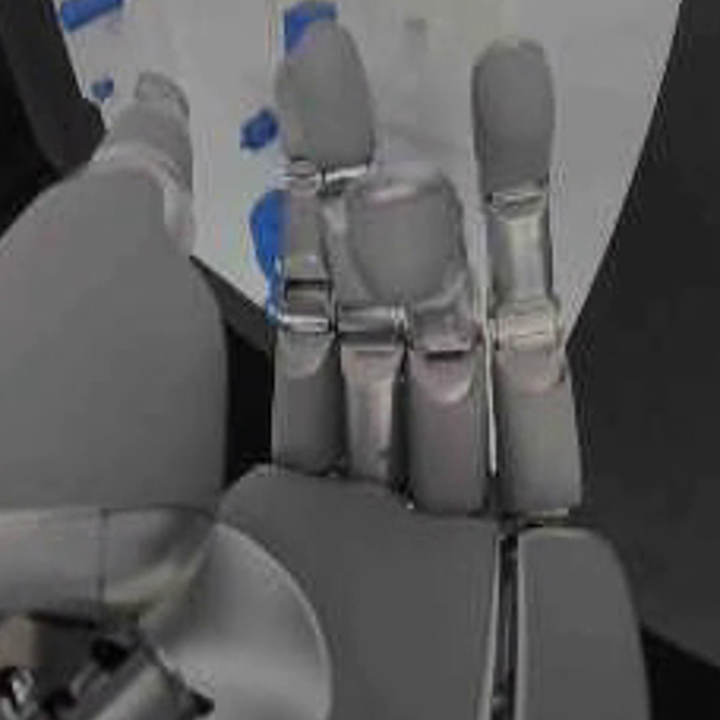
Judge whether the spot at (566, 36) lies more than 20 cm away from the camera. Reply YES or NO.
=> NO
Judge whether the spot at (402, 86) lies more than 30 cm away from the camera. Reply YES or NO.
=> NO
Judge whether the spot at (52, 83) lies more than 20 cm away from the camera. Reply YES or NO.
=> YES
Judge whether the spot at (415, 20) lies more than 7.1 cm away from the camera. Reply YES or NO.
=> YES
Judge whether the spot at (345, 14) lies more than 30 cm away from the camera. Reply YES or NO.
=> NO
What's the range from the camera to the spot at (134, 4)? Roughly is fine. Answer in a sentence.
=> The spot at (134, 4) lies at roughly 0.18 m from the camera.
